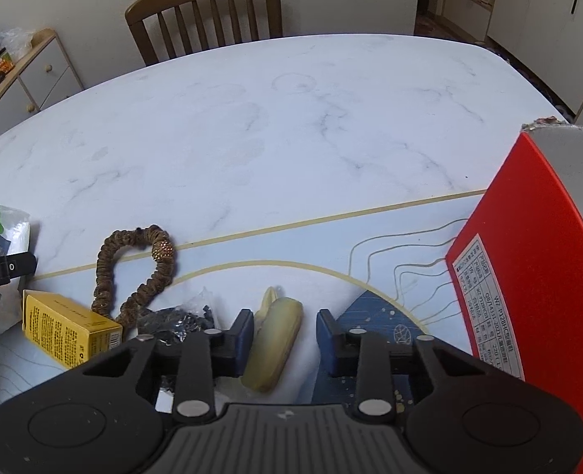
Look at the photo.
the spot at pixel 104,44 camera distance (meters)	0.760
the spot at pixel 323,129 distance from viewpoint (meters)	0.250
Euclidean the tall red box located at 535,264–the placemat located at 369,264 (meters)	0.103
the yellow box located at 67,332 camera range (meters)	0.134
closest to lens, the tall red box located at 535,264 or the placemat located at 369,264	tall red box
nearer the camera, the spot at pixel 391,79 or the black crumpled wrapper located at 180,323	black crumpled wrapper located at 180,323
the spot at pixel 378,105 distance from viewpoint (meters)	0.264
